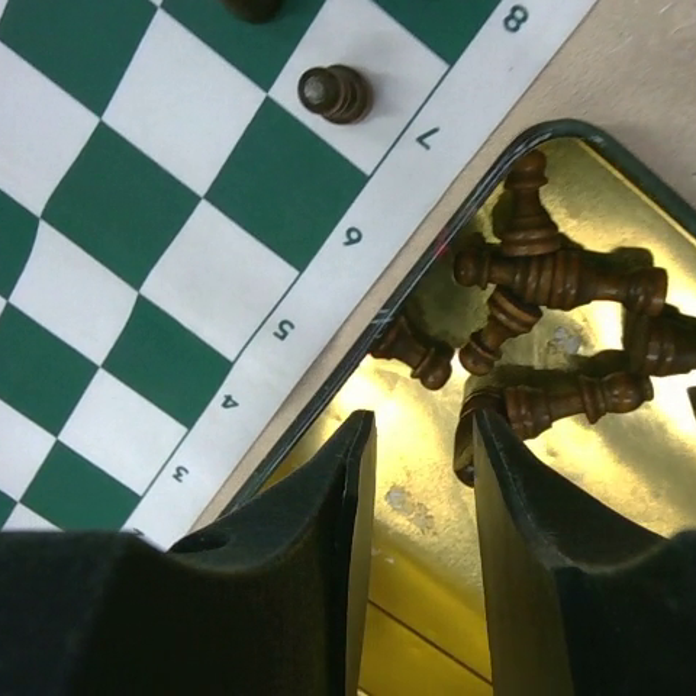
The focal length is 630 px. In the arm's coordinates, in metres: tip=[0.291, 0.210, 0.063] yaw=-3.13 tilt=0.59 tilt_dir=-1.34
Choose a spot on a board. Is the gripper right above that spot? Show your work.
Board: at (105, 235)
Going straight down, the gripper lands at: (447, 362)
Gap right in the picture ≈ -0.109 m
Gap up in the picture ≈ 0.036 m
Picture right, in the arm's axes = (cos(yaw), sin(yaw)) = (cos(-3.13), sin(-3.13)) = (-1.000, -0.012)
Picture up, in the arm's axes = (-sin(yaw), cos(yaw)) = (0.012, -1.000)
Move = gap right · picture right + gap up · picture up = -0.109 · (-1.000, -0.012) + 0.036 · (0.012, -1.000) = (0.109, -0.035) m
Target = tip + move = (0.291, 0.210) + (0.109, -0.035) = (0.400, 0.175) m
Distance to move = √(0.109² + (-0.035)²) = 0.114 m
Lined up (within 0.02 m)? 0.114 ≥ 0.02, so no
